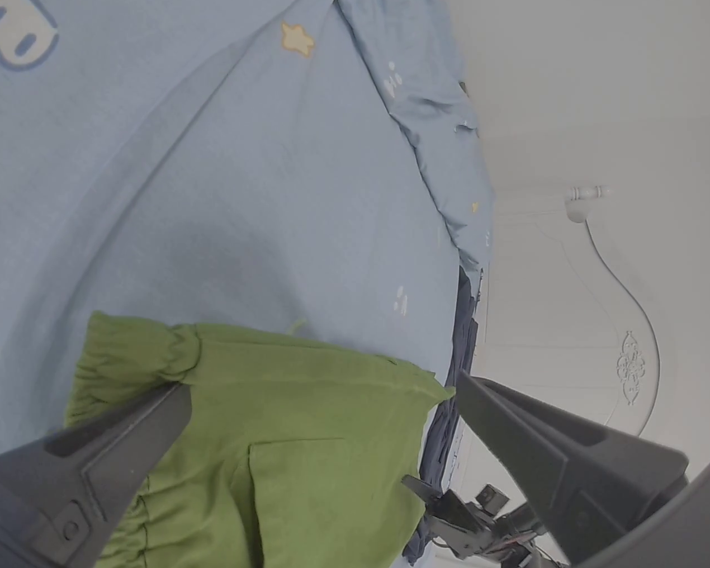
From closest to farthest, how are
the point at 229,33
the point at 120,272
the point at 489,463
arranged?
the point at 120,272
the point at 229,33
the point at 489,463

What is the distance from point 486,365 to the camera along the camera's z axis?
0.973 meters

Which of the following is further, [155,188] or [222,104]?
[222,104]

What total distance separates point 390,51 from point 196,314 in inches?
13.97

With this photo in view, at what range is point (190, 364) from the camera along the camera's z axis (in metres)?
0.079

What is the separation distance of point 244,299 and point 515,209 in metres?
1.278

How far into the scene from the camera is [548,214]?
106.3 cm

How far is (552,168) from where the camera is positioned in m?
1.149

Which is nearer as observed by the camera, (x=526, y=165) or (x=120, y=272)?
(x=120, y=272)

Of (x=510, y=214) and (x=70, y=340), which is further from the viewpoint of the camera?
(x=510, y=214)

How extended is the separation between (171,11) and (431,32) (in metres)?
0.437

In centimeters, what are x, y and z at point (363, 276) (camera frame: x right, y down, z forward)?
(0.8, -0.7, 27.4)

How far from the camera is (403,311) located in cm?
37.5

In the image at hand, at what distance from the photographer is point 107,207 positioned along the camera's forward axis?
0.281 feet

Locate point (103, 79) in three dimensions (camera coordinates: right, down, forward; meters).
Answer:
(-0.102, -0.080, 0.072)

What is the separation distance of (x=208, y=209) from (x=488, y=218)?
31.16 inches

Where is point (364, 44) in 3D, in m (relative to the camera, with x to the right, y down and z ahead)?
(0.017, -0.267, 0.259)

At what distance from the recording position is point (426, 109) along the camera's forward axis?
36.7 centimetres

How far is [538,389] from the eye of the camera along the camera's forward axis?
86.1 cm

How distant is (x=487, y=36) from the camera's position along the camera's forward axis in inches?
36.50

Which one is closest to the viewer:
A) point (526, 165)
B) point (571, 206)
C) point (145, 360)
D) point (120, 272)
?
point (145, 360)

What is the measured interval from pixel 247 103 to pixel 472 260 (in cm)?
69.3

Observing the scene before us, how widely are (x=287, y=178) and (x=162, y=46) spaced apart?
0.108m
